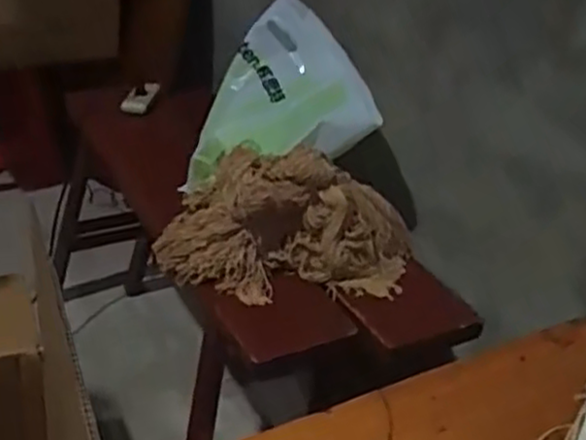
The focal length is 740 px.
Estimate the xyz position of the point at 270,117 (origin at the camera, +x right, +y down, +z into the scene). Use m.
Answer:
(-0.039, -0.176, 1.264)

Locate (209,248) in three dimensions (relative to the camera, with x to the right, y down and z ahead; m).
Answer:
(-0.118, 0.040, 1.036)

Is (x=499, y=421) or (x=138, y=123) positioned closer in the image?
(x=499, y=421)

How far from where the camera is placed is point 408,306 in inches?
41.47

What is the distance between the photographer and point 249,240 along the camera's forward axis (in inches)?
40.75

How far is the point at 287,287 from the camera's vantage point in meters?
1.05

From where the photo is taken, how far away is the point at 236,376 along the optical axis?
56.49 inches

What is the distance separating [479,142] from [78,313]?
45.43 inches

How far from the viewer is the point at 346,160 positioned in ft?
3.97

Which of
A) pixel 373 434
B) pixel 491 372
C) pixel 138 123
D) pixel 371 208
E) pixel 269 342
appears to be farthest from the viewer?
pixel 138 123

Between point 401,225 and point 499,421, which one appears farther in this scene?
point 401,225

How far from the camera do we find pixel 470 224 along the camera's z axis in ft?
3.93

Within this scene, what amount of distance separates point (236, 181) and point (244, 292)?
155mm

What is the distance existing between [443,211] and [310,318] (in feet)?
1.15

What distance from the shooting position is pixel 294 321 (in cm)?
99.6

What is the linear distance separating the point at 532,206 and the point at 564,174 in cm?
7.8

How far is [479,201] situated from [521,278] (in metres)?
0.14

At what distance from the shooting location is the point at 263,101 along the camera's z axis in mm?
1271

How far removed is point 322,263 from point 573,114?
1.294 feet

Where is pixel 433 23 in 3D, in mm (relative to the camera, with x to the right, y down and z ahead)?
(226, -316, 1200)

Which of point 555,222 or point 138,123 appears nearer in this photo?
point 555,222

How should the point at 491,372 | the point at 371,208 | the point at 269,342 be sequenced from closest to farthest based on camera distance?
the point at 491,372 → the point at 269,342 → the point at 371,208

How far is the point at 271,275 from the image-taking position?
1064 mm
